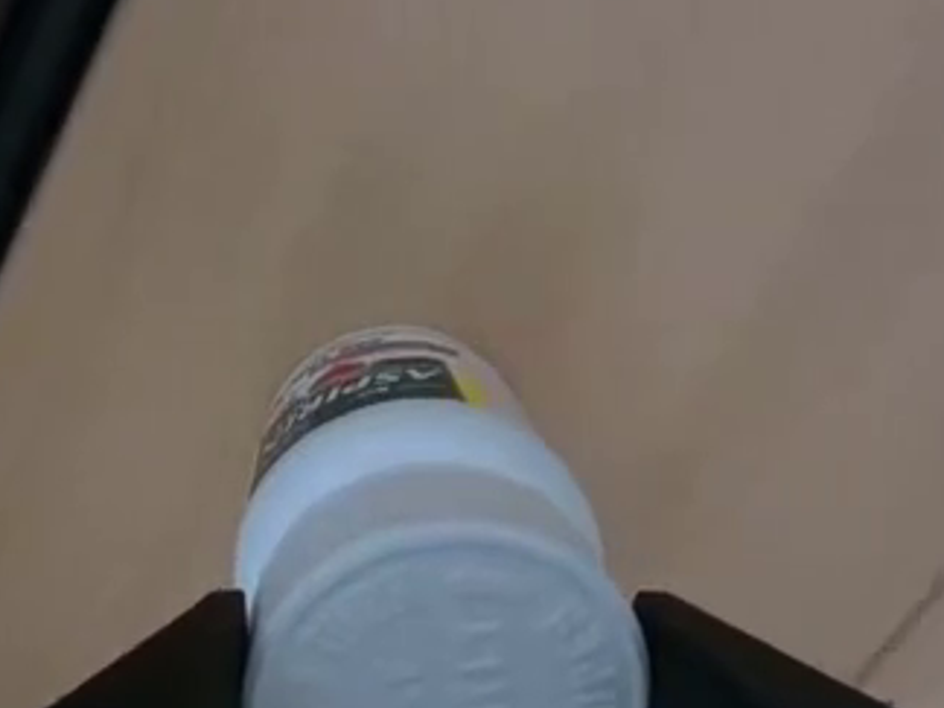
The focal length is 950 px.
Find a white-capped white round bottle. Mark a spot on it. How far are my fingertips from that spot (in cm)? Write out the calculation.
Where the fingertips would meet: pixel (452, 646), depth ≈ 11.0 cm
White-capped white round bottle: pixel (447, 662), depth ≈ 9.2 cm
Forward = object depth - fingertip depth = 9.2 - 11.0 = -1.8 cm
Right of the fingertips ≈ -0.2 cm
Down from the fingertips ≈ -0.1 cm
Distance = √(forward² + right² + down²) = √((-1.8)² + (-0.2)² + (-0.1)²) = 1.8 cm
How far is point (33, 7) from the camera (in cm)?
17.7
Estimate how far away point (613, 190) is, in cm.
16.9
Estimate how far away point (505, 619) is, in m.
0.091
